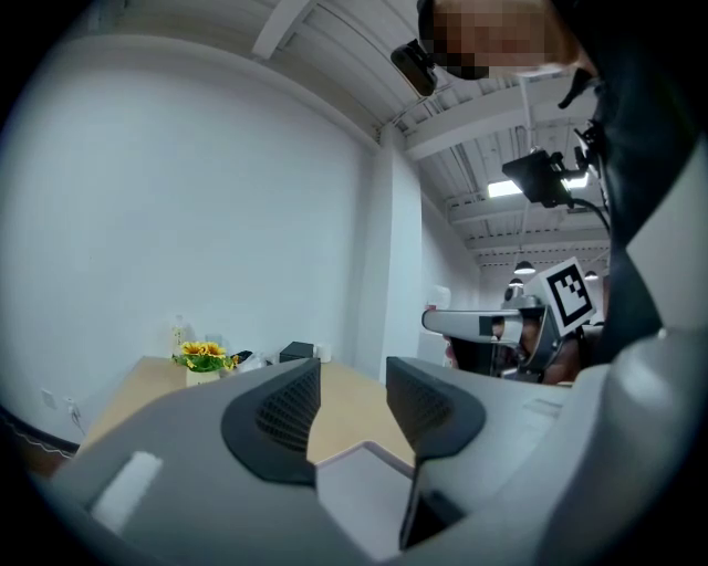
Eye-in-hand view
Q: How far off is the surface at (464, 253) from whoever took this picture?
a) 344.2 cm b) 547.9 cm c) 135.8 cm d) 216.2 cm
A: a)
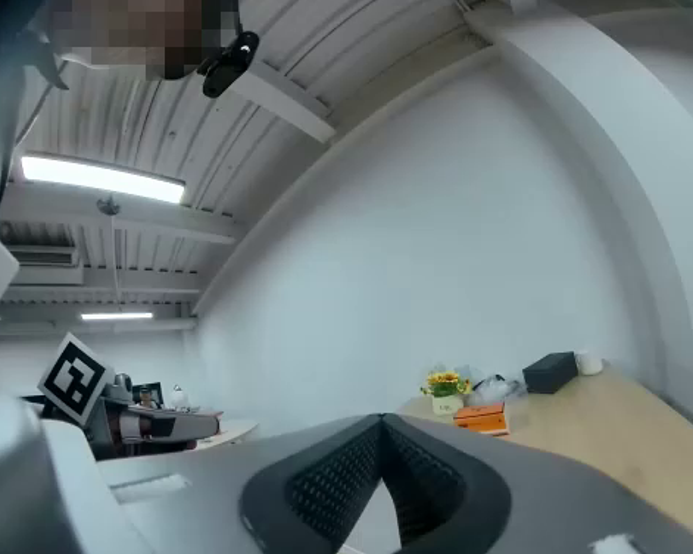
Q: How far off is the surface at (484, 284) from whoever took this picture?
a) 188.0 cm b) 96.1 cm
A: b)
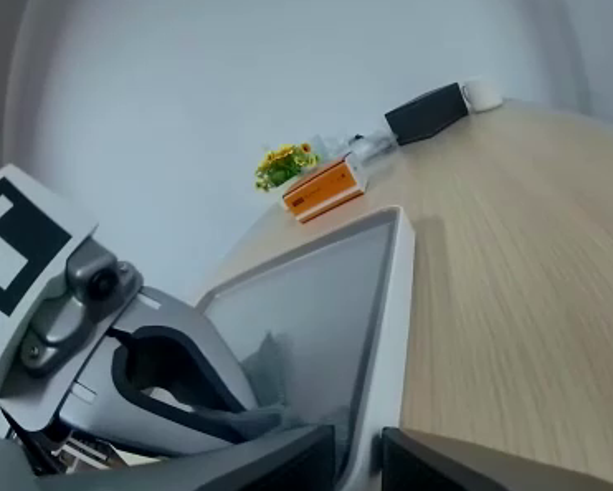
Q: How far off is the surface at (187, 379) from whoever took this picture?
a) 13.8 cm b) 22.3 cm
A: a)
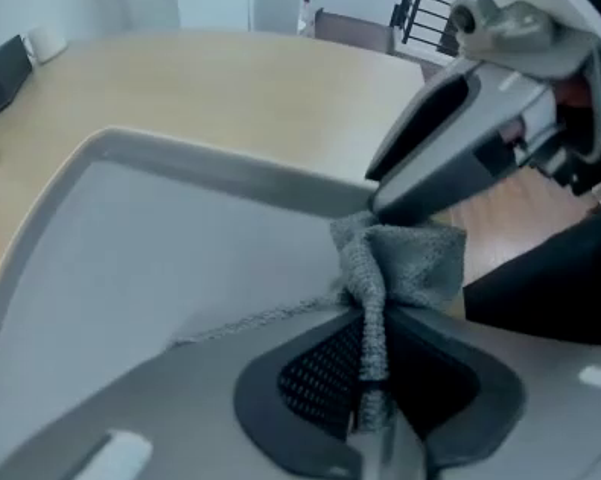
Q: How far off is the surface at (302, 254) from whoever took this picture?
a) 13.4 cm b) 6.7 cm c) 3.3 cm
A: a)
